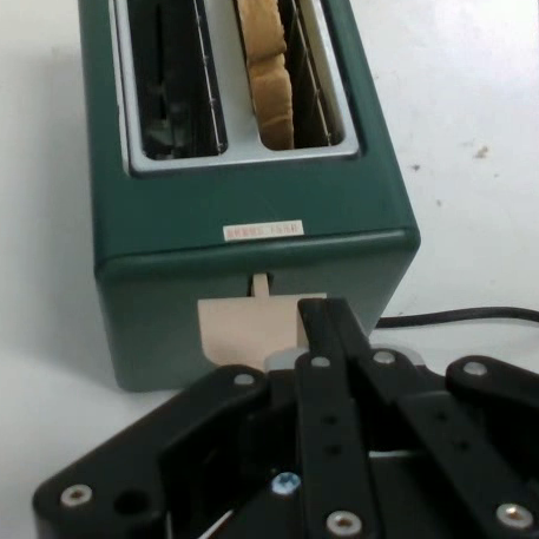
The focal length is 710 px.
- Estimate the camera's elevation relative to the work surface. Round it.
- The lens's height over the work surface is 15 inches.
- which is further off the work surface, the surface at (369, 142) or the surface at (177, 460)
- Of the surface at (369, 142) and the surface at (177, 460), the surface at (177, 460) is higher.
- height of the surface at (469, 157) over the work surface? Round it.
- The surface at (469, 157) is 0 inches above the work surface.
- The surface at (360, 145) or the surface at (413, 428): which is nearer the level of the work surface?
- Of the surface at (360, 145) and the surface at (413, 428), the surface at (360, 145) is lower.
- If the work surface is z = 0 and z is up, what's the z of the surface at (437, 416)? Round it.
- The surface at (437, 416) is 11 inches above the work surface.
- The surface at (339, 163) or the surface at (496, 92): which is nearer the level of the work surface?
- Of the surface at (339, 163) and the surface at (496, 92), the surface at (496, 92) is lower.
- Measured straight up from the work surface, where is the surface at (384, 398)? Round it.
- Relative to the work surface, the height of the surface at (384, 398) is 10 inches.
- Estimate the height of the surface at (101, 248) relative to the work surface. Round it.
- The surface at (101, 248) is 6 inches above the work surface.
